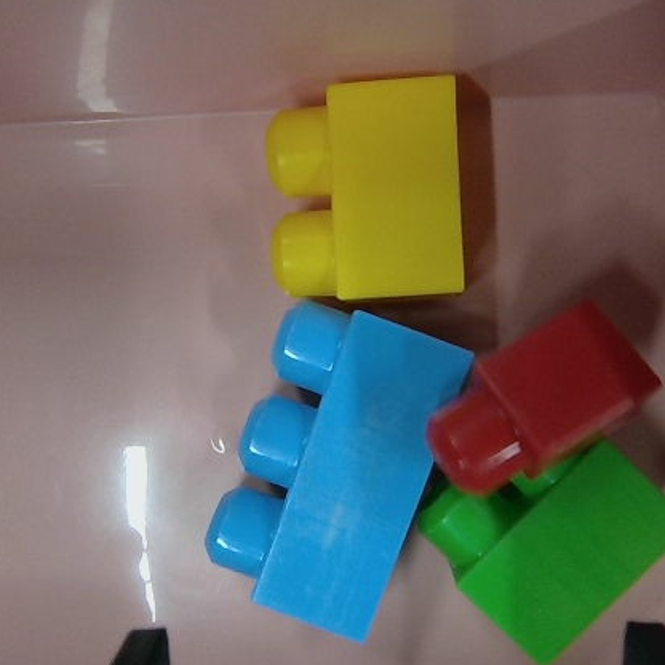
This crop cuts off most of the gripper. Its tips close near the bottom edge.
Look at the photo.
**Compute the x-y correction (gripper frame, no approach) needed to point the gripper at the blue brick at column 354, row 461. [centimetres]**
Move the gripper 0.8 cm left and 2.7 cm up.

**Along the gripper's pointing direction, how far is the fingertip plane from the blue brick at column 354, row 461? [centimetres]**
6.1 cm along the approach axis.

